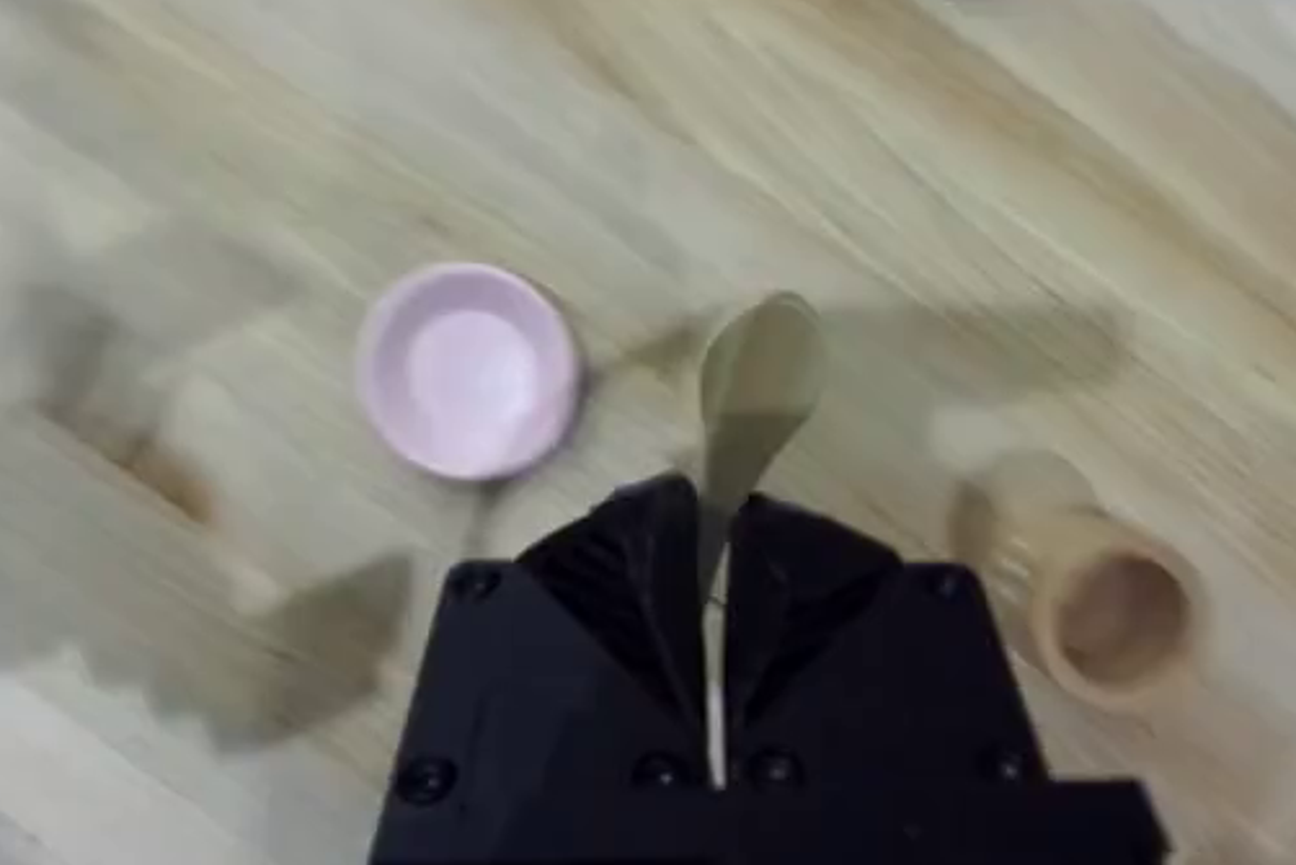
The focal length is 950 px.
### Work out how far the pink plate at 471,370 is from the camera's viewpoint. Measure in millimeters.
The camera is separated from the pink plate at 471,370 by 354 mm.

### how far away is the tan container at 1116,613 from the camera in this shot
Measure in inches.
The tan container at 1116,613 is at a depth of 12.7 in.

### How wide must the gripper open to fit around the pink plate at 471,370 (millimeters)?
In reality, the pink plate at 471,370 is 82 mm wide.

